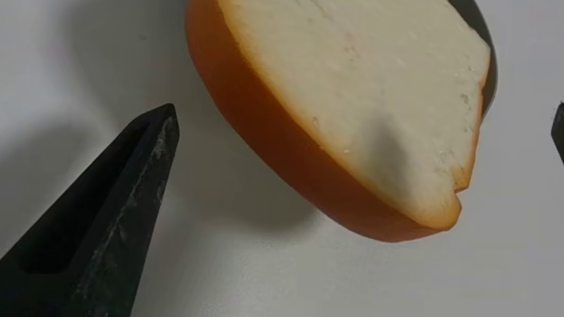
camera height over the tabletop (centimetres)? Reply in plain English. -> The camera is at 14.2 centimetres.
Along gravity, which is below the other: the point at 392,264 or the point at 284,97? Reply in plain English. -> It's the point at 392,264.
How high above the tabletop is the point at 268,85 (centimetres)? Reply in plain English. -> It's 5.2 centimetres up.
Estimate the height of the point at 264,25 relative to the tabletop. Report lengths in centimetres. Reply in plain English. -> Its height is 4.9 centimetres.
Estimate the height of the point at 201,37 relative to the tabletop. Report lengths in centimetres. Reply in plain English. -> It's 4.1 centimetres up.
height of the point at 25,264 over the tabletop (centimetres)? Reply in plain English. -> It's 5.3 centimetres up.
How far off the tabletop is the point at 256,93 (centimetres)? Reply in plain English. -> Its height is 4.8 centimetres.
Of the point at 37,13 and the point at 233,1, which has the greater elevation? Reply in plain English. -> It's the point at 233,1.
